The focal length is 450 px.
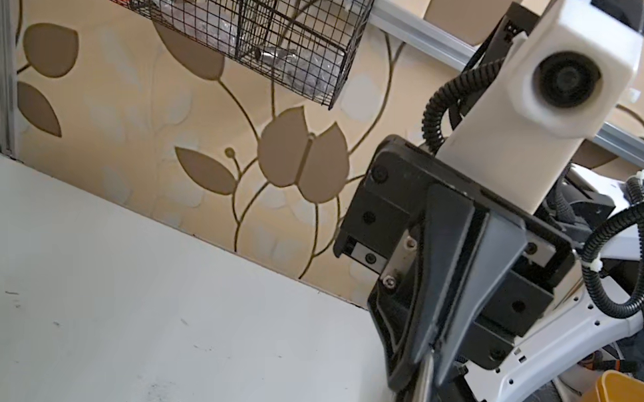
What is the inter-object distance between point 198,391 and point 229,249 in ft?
1.130

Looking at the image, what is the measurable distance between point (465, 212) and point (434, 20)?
51.9 centimetres

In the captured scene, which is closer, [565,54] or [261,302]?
[565,54]

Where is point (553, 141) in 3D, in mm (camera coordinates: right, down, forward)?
(91, -21, 171)

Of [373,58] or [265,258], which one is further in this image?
[265,258]

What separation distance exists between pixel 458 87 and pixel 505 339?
11.0 cm

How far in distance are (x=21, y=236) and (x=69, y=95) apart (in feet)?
0.808

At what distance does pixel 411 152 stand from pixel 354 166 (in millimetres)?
547

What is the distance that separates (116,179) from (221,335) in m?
0.370

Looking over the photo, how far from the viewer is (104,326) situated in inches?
22.51

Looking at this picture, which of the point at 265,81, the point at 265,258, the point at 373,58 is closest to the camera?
the point at 373,58

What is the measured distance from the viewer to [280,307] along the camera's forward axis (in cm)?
69.9

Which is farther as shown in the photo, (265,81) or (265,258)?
(265,258)

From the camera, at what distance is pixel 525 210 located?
19.8 centimetres

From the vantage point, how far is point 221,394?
1.779 feet

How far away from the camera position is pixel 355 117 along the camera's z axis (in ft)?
2.334

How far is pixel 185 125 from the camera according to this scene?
0.773m

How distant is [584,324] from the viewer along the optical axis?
1.381 feet

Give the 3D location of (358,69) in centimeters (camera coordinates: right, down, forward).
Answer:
(5.8, -17.4, 68.1)

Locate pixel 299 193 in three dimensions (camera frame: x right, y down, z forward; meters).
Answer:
(-0.035, -0.007, 0.784)

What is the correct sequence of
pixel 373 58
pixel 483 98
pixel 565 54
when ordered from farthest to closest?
1. pixel 373 58
2. pixel 483 98
3. pixel 565 54

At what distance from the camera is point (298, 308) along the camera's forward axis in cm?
71.2

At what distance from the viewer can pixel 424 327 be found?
0.139m
